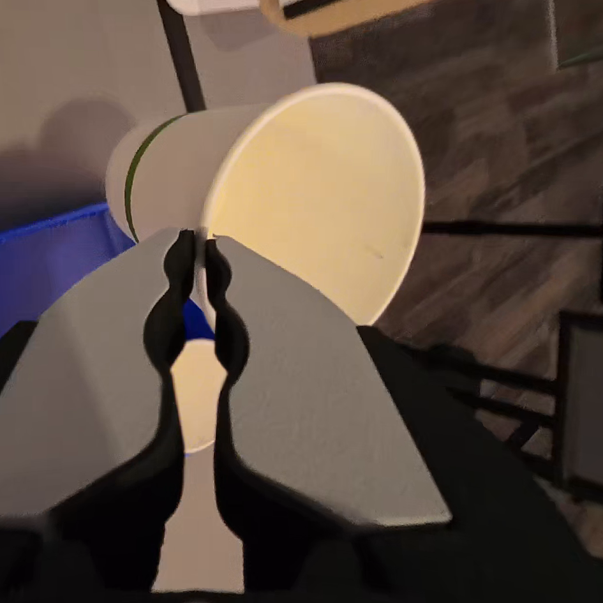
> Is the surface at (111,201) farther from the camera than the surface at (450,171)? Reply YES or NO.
NO
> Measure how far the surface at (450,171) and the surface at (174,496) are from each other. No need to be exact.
Looks like 214 cm.
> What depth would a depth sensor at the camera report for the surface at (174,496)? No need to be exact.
The surface at (174,496) sits about 7 cm away.
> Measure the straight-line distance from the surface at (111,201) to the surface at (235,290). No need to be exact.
Close to 12 cm.
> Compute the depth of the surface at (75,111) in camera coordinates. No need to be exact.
Approximately 40 cm.
